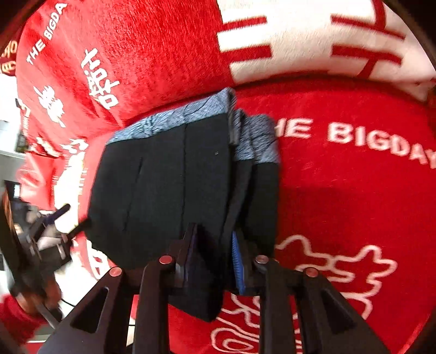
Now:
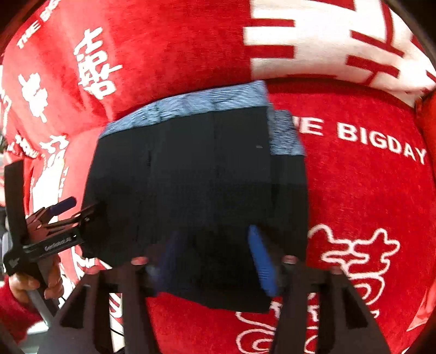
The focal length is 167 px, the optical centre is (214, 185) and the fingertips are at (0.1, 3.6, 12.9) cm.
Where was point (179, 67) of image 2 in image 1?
[167, 79]
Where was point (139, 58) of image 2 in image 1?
[132, 74]
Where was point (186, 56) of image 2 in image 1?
[170, 69]
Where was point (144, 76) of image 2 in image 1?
[139, 90]
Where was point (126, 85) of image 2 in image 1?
[126, 97]
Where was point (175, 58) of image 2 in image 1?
[161, 72]
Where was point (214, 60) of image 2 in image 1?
[196, 70]
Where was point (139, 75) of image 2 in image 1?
[135, 89]
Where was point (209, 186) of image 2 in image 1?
[180, 193]
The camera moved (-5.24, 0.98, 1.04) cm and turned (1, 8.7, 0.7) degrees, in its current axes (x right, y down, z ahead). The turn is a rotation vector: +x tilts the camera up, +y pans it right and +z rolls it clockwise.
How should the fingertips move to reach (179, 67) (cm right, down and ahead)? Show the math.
In image 1: (167, 79)
Lens distortion: too large to triangulate
Depth by eye ≈ 17.5 cm
Right of the camera ≈ -4.5 cm
Down from the camera ≈ -15.4 cm
From the fingertips = (right, down, depth) - fingertips = (-4.5, -15.4, 17.5) - (0.1, 3.6, 12.9) = (-4.6, -19.0, 4.6) cm
Would closing now pinch that exact spot? no
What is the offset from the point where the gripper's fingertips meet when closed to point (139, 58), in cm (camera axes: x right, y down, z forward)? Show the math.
In image 1: (132, 74)
Lens distortion: too large to triangulate
Depth by eye ≈ 16.4 cm
Right of the camera ≈ -10.3 cm
Down from the camera ≈ -17.5 cm
From the fingertips = (right, down, depth) - fingertips = (-10.3, -17.5, 16.4) - (0.1, 3.6, 12.9) = (-10.4, -21.1, 3.5) cm
Would closing now pinch that exact spot? no
